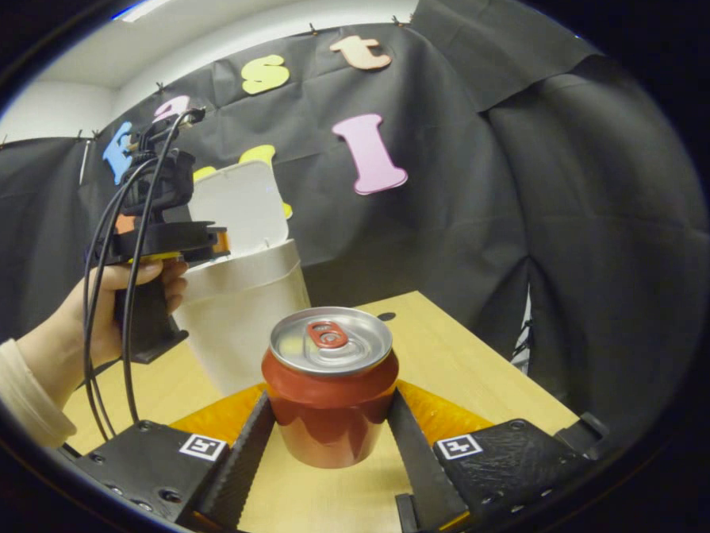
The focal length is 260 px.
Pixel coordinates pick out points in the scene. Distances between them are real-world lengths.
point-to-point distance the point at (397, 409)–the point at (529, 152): 78 cm
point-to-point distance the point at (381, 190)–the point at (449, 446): 74 cm
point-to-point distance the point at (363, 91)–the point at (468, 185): 50 cm
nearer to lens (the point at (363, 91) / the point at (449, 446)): The point at (449, 446)
